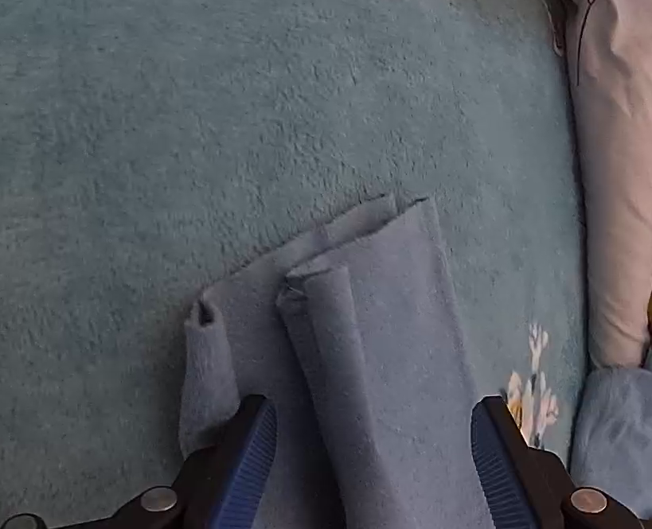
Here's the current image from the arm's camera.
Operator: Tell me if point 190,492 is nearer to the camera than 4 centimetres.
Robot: nope
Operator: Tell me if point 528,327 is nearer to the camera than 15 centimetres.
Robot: nope
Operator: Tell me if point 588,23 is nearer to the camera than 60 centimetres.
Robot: yep
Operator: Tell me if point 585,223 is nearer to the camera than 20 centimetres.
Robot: nope
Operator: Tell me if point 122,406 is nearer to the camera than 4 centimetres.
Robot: nope
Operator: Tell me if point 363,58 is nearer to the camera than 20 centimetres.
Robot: yep
